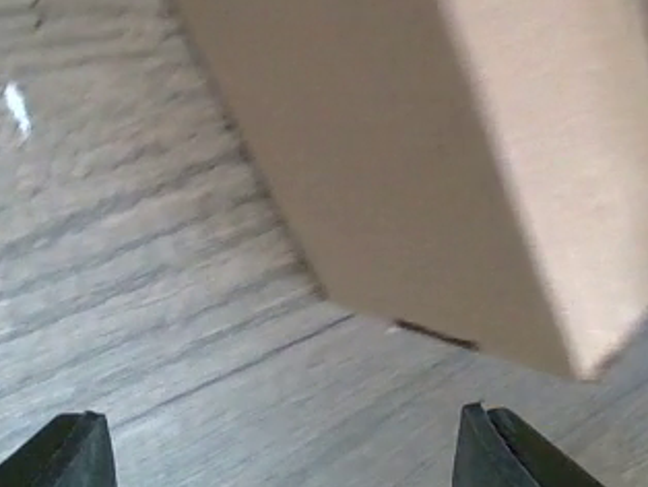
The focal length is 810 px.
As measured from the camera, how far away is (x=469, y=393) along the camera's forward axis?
0.30 m

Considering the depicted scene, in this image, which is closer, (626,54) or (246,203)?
(626,54)

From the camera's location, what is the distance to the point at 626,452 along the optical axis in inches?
15.35

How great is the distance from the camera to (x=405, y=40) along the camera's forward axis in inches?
5.89

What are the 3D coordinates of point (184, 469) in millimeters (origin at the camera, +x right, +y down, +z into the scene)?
(-38, 60, 222)

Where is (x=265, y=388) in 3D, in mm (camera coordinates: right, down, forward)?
(-17, 41, 238)

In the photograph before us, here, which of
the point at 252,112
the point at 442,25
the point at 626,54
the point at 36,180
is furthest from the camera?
the point at 252,112

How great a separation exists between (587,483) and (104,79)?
15.4 cm

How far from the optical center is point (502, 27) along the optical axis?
0.14m

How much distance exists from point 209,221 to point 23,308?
55 mm

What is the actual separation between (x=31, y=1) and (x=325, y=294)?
119 mm

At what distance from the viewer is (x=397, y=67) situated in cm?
15.6

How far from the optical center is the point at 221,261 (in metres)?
0.22

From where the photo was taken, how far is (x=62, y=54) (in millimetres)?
185

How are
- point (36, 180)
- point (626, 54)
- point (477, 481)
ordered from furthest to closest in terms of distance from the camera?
point (36, 180)
point (626, 54)
point (477, 481)

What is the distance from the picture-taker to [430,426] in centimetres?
29.0

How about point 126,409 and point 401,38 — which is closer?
point 401,38

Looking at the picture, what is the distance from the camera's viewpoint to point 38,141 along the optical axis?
0.18m

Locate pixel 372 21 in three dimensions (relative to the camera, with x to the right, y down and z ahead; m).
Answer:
(0.009, -0.043, 0.153)

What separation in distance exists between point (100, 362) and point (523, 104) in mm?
119

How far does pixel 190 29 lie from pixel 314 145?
0.04 meters

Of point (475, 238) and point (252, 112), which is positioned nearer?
point (475, 238)
